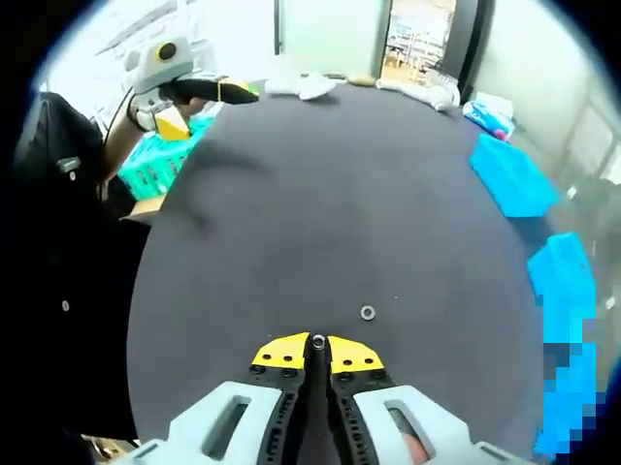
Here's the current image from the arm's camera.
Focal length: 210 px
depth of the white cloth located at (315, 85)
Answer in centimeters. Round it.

28

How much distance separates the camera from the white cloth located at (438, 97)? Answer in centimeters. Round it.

32

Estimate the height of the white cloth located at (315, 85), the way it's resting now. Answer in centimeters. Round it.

5

